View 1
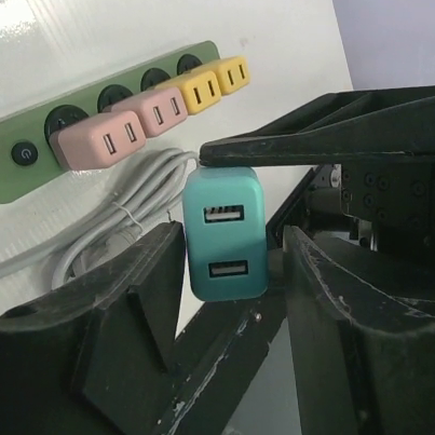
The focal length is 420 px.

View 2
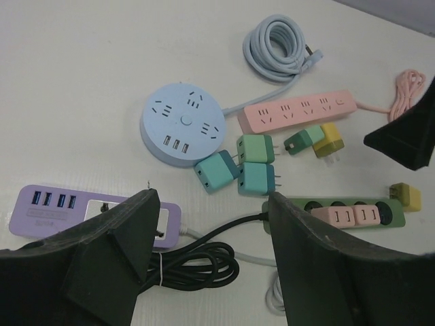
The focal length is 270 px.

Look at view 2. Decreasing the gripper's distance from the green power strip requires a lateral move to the right.
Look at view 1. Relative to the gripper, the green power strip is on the left.
